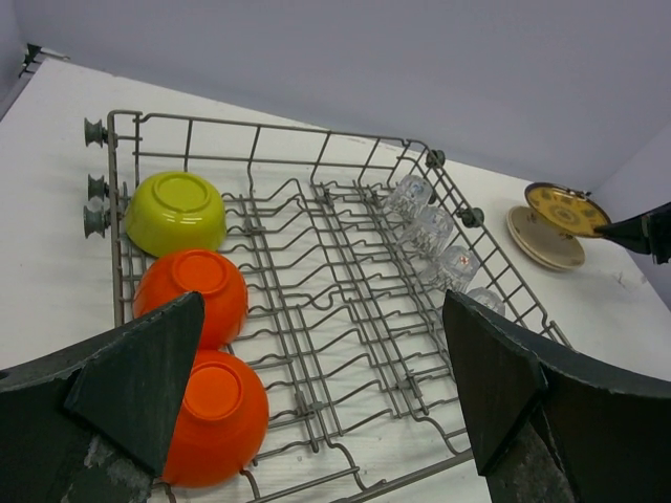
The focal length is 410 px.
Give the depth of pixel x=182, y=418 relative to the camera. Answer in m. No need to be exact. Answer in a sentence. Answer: In camera coordinates, pixel x=182, y=418 has a depth of 0.30 metres.
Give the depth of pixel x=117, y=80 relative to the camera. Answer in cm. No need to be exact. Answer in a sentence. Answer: From the lens, pixel x=117, y=80 is about 62 centimetres away.
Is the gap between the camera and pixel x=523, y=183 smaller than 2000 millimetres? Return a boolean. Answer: true
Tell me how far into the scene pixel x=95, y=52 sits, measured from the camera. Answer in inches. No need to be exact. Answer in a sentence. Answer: The range from the camera to pixel x=95, y=52 is 25 inches.
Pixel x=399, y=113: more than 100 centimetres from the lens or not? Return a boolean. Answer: false
